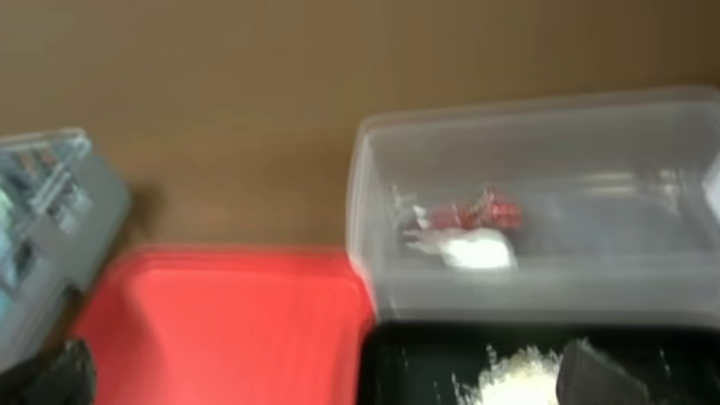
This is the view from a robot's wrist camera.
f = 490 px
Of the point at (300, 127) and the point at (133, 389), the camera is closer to the point at (133, 389).
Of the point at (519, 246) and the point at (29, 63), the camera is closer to the point at (519, 246).
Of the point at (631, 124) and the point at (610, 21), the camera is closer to the point at (631, 124).
